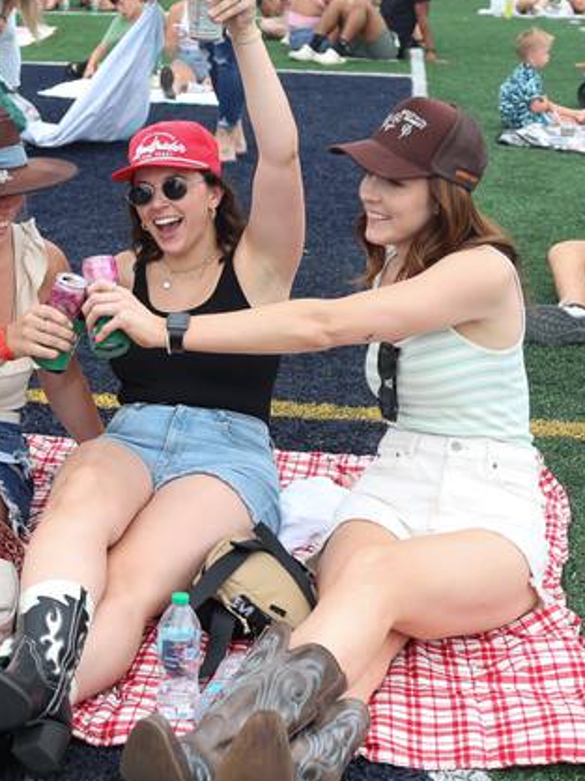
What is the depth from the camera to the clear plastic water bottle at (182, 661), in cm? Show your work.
Edge pixels: (179, 592), (179, 731)
True size across the line of sight: about 35.2 cm
Size in the image = 731 - 592 = 139 px
Focal length: about 1360 px
Depth = focal length * true size / size in the image = 1360 * 35.2 / 139 = 344.4 cm
